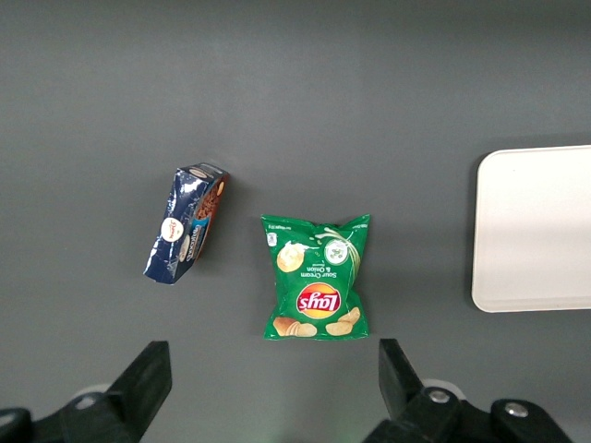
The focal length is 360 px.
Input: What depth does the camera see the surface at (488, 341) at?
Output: Somewhere near 600 mm.
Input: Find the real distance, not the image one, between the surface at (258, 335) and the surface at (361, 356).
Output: Best guess: 180 mm.
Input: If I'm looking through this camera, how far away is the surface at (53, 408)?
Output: Close to 647 mm.
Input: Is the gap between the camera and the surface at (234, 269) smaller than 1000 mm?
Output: yep
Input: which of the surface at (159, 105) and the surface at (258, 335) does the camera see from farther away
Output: It would be the surface at (258, 335).
